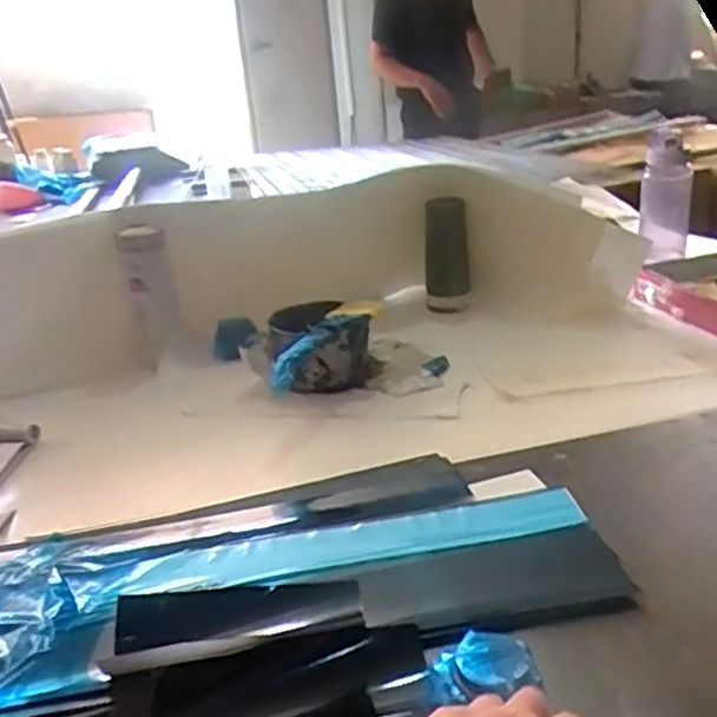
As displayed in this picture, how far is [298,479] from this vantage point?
81.6 centimetres

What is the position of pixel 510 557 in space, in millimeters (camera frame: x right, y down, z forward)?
(131, 172, 654)

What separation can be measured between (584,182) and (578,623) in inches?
58.34

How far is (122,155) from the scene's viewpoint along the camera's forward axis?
265.4cm

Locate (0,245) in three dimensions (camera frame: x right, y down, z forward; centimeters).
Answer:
(-47.2, -14.8, 99.6)

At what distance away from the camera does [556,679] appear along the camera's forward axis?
52.1 cm

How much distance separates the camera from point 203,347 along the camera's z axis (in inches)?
46.99

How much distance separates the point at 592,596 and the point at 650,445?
0.252m

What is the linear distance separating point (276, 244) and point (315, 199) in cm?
9.1

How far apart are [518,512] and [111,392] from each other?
0.700 m

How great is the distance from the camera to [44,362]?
114.8 cm

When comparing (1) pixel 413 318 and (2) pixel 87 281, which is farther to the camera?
(1) pixel 413 318

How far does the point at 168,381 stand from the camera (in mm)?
1111

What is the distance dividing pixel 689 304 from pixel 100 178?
6.774 ft

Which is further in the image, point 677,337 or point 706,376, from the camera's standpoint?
point 677,337

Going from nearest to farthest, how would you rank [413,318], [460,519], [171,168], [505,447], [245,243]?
[460,519], [505,447], [245,243], [413,318], [171,168]

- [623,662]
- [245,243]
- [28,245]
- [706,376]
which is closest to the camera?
[623,662]

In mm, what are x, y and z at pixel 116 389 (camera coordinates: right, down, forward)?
(-381, 49, 1187)

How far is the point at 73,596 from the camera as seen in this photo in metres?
0.696

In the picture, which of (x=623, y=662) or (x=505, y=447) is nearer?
(x=623, y=662)

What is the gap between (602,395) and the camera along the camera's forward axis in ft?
2.945

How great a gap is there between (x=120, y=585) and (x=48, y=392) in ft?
1.810

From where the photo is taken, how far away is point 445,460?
81.5 centimetres
